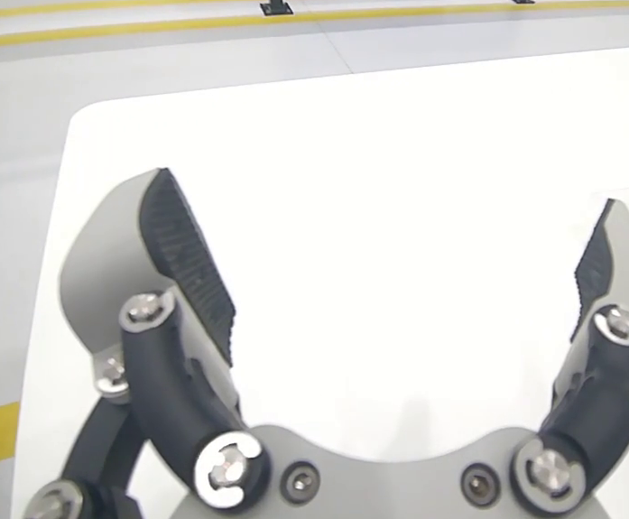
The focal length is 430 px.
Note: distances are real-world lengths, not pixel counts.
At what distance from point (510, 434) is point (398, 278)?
0.853ft

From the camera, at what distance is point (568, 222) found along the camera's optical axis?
352 millimetres

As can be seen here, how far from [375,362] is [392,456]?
0.176 ft

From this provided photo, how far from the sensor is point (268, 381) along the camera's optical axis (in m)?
0.278

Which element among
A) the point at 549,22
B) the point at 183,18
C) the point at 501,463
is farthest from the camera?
the point at 549,22

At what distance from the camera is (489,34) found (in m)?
1.901

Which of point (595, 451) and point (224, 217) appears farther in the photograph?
point (224, 217)

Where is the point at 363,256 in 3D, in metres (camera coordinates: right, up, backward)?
(0.038, 0.002, -0.335)

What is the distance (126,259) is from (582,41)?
2.552 meters

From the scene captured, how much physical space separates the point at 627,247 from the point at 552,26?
2.577m

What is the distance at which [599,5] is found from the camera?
7.315 feet

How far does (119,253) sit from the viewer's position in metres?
0.090

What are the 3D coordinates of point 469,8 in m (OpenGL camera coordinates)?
(0.842, 1.380, -2.105)

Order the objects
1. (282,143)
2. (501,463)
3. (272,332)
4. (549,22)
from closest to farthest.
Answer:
(501,463)
(272,332)
(282,143)
(549,22)

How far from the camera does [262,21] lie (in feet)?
6.316

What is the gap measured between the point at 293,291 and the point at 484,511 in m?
0.262

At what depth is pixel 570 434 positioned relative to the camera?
6.5cm

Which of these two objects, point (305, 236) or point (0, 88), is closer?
point (305, 236)

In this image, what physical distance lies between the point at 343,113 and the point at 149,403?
0.427m

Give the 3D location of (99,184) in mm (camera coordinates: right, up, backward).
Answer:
(-181, 64, -387)

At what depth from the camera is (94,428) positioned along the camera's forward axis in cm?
9.4

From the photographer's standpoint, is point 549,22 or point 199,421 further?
point 549,22

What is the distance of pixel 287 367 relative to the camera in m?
0.283
